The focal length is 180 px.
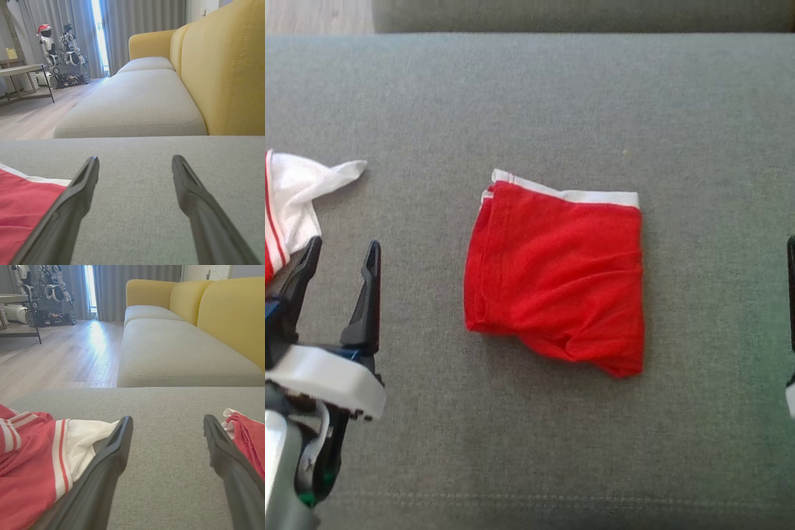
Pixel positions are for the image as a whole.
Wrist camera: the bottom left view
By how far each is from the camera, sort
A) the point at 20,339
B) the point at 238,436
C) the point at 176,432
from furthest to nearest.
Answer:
1. the point at 20,339
2. the point at 176,432
3. the point at 238,436

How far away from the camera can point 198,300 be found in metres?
1.476

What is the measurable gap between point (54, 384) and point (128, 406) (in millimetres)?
1059

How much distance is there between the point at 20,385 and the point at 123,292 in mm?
2796

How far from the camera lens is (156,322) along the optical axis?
1270mm

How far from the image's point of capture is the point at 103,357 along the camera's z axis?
1.764 metres

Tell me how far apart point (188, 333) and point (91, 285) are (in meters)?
3.021

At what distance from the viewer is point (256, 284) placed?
75.8 cm

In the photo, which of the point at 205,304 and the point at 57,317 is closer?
the point at 205,304

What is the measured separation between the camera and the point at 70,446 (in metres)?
0.255

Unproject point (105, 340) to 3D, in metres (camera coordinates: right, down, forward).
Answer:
(-0.321, -0.686, 2.311)

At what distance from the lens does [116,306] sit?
136.53 inches

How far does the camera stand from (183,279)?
2.903m

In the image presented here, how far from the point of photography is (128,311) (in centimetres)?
212.3

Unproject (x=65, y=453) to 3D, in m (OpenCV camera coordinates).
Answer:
(-0.085, 0.072, 0.247)

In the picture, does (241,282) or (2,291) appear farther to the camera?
(2,291)

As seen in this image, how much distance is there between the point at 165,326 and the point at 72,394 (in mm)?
930
